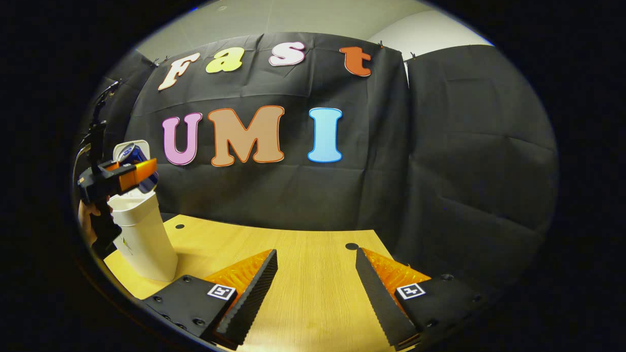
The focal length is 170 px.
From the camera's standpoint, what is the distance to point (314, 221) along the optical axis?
0.80m

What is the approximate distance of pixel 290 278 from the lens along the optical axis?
0.39m

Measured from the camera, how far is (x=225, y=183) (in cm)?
73.5

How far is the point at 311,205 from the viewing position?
2.572 ft

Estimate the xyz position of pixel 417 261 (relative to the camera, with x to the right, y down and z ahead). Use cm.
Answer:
(59.9, 52.3, 69.0)

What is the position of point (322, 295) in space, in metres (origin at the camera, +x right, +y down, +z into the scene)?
(0.025, 0.346, 0.325)

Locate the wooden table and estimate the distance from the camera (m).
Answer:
(306, 277), 0.405 m

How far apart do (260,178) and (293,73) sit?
61.2 cm

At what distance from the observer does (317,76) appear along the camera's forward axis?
0.70 metres

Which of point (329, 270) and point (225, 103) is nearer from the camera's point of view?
point (329, 270)

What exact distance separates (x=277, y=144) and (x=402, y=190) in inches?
27.61

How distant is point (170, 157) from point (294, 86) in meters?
0.77

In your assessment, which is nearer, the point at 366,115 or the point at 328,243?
the point at 328,243

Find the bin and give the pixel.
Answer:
[143, 234]

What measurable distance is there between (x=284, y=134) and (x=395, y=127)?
0.56 metres

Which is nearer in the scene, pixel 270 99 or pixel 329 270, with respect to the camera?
pixel 329 270

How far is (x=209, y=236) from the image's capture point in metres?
0.57

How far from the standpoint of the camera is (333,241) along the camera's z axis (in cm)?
62.9

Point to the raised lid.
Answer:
[138,143]

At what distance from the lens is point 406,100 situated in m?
0.77
